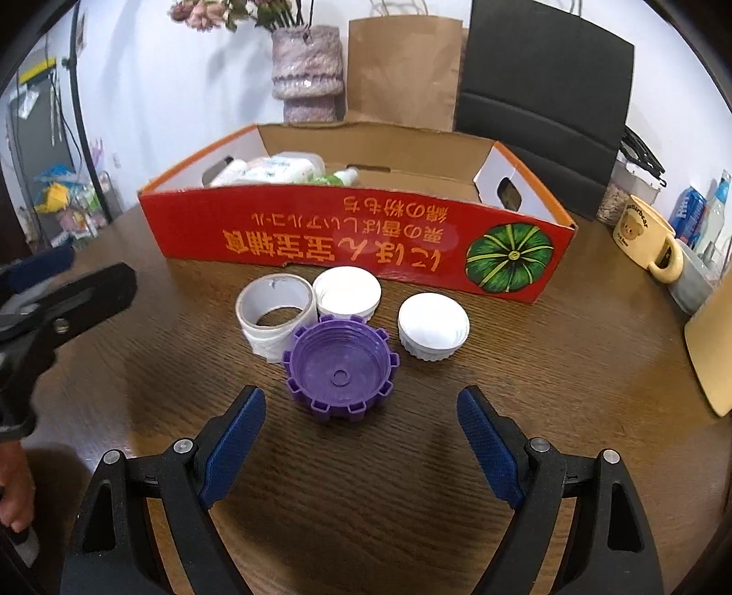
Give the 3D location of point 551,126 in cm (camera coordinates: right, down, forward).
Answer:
(26.3, -25.5, 26.1)

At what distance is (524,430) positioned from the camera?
0.12 meters

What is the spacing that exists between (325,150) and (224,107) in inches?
19.50

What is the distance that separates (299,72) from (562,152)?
0.42 metres

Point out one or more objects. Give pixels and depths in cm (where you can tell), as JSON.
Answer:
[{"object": "white tape ring", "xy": [275, 314]}, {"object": "purple notched lid", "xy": [340, 368], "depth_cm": 13.4}, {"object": "red cardboard box", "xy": [347, 238], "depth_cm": 17.0}]

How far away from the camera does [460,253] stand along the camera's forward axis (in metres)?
0.16

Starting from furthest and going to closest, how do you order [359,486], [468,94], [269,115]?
1. [269,115]
2. [468,94]
3. [359,486]

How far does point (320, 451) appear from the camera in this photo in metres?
0.12

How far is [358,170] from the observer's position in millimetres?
336

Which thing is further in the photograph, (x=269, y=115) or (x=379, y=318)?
(x=269, y=115)

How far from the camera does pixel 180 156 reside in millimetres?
704

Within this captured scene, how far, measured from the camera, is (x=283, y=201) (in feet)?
0.51

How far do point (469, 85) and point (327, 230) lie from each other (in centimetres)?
33.2

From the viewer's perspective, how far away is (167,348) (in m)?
0.15

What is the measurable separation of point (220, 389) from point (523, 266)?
0.20 meters

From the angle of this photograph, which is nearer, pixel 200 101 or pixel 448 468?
pixel 448 468

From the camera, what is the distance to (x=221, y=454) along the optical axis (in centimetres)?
6.9

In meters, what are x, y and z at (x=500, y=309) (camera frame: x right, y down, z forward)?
(0.097, 0.000, 0.180)
